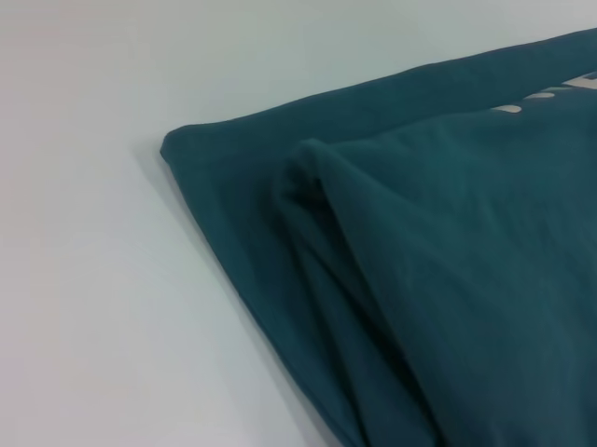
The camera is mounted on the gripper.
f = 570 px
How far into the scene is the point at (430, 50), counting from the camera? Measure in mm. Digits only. 378
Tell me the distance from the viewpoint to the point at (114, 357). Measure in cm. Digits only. 22.4
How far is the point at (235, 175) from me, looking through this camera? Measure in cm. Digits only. 27.9
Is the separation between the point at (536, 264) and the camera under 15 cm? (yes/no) No.
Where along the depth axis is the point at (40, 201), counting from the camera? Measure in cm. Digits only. 25.6
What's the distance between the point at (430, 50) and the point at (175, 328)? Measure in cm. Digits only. 25.5
